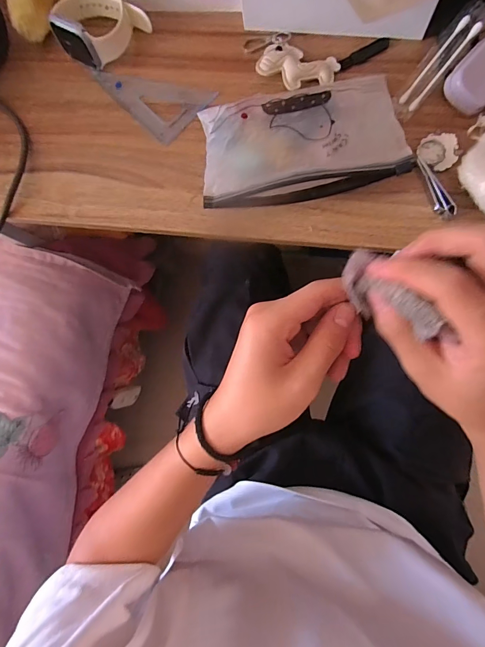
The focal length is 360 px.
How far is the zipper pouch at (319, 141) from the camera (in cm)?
30.3
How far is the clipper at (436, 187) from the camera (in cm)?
29.3
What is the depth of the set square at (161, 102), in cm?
34.5
